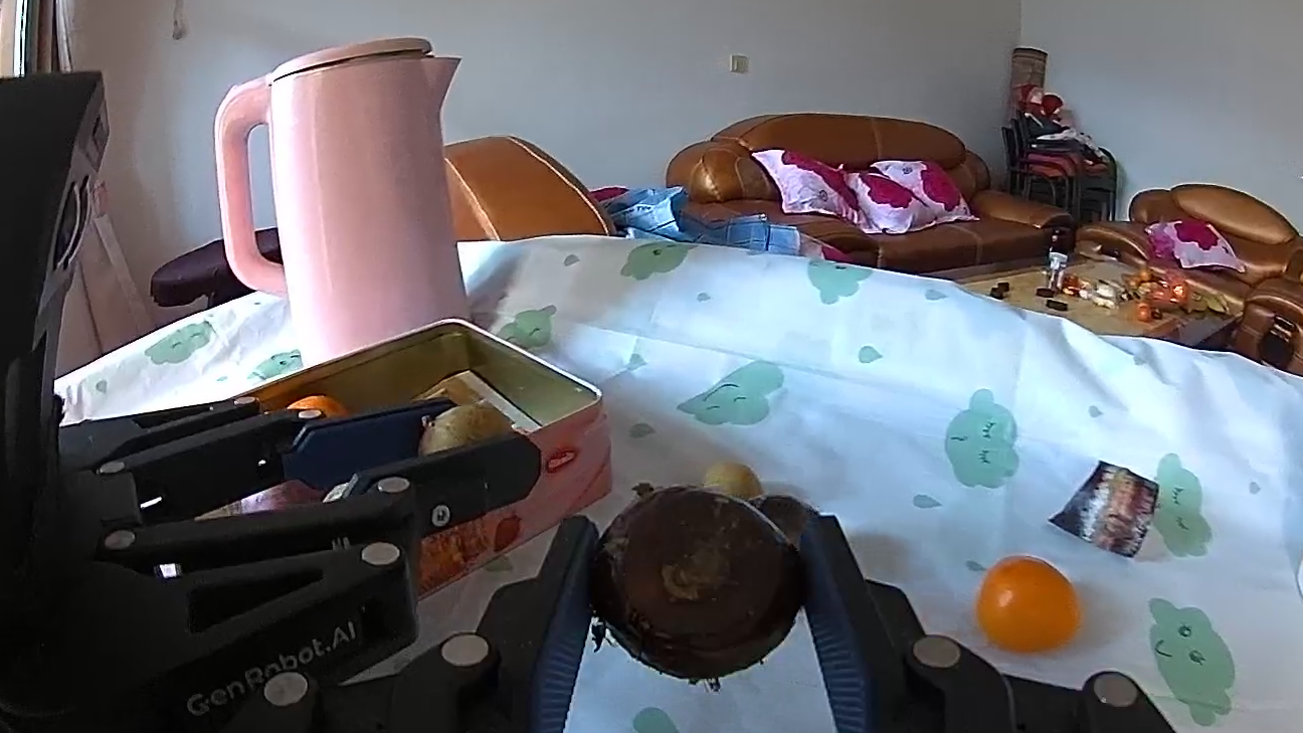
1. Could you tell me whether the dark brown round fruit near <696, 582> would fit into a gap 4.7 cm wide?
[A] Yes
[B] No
[A]
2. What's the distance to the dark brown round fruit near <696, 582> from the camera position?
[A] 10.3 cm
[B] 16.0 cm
[A]
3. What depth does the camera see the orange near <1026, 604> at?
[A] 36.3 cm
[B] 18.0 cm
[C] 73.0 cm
[B]
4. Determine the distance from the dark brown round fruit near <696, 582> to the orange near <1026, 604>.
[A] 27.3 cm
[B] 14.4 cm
[B]
